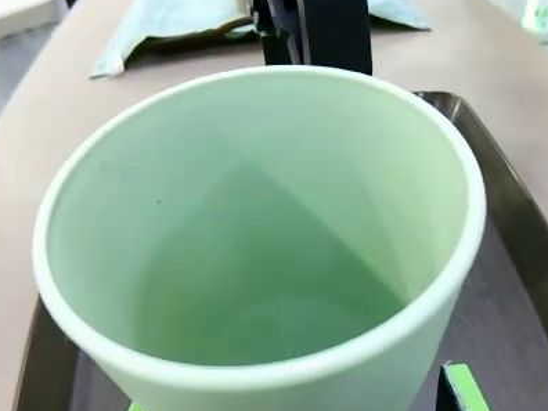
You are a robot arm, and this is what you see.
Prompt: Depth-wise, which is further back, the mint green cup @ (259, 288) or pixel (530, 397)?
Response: pixel (530, 397)

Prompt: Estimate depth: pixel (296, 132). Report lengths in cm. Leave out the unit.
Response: 12.5

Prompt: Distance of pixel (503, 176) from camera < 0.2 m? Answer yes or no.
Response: no

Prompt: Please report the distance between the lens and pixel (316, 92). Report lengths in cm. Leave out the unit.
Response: 11.8

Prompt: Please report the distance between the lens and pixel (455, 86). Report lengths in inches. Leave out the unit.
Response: 16.6

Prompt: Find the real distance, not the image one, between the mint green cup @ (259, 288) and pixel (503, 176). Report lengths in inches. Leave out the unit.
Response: 8.3

